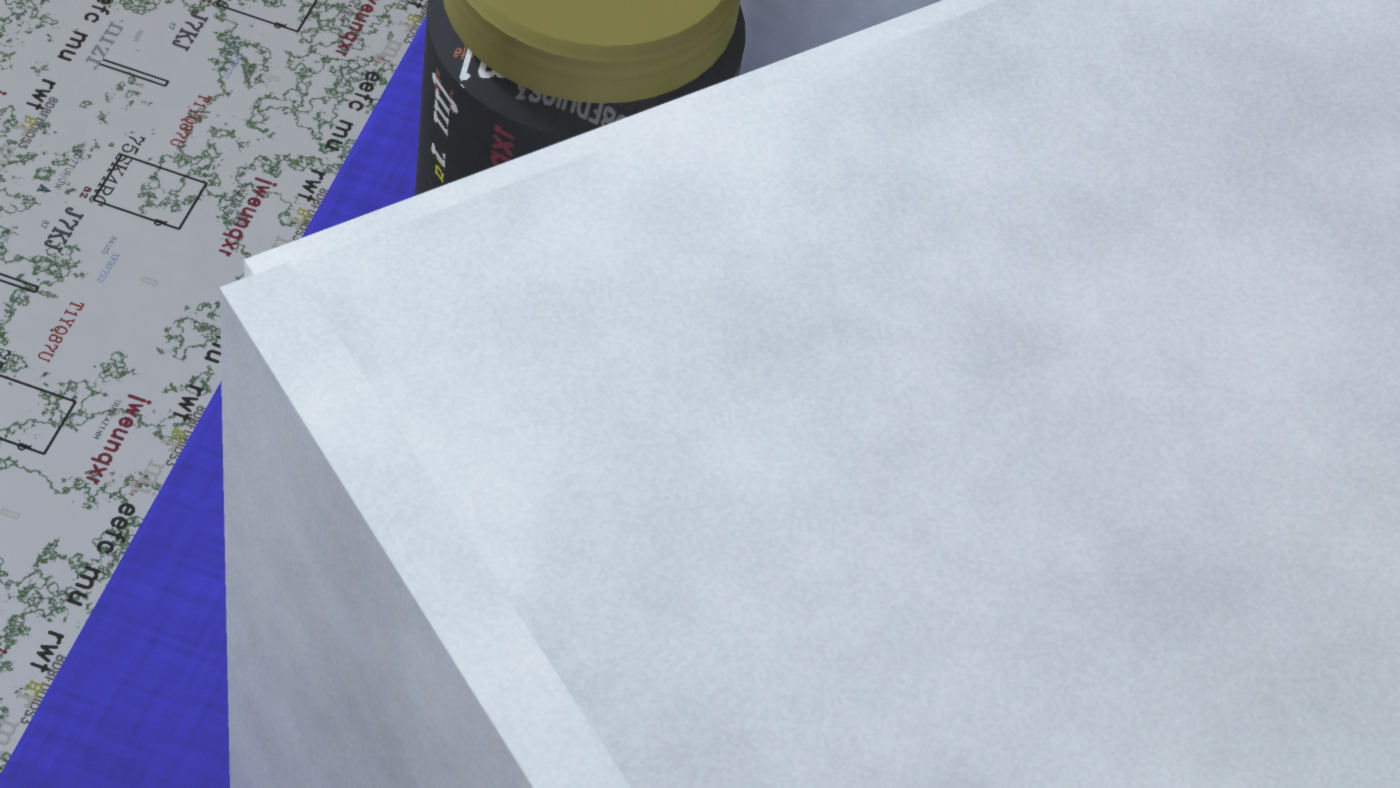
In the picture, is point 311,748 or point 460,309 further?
point 311,748

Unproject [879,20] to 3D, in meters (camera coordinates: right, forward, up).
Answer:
(0.039, 0.609, 0.082)

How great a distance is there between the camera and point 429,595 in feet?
1.22

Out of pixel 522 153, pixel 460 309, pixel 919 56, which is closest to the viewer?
pixel 460 309

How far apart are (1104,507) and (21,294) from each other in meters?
1.33

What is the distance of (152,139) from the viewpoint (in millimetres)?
1721

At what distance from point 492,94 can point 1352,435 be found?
7.03 inches

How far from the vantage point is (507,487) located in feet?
1.26

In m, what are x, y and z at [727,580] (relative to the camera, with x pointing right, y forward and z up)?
(0.004, 0.381, -0.026)

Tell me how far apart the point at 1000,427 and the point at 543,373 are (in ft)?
0.22

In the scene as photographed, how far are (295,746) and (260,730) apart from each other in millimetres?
20

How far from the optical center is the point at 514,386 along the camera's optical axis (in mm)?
396

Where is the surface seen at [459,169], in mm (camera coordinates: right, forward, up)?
(-46, 530, 43)

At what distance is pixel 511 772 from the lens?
36.3 cm

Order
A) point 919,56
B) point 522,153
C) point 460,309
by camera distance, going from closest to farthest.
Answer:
point 460,309 → point 919,56 → point 522,153

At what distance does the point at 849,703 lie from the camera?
371mm

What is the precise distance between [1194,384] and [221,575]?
24.6 centimetres

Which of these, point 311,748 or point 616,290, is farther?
point 311,748

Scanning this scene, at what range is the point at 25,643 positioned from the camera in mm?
1499

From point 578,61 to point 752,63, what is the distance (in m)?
0.13

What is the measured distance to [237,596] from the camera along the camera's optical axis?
1.502 ft

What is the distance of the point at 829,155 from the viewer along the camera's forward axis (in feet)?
1.41
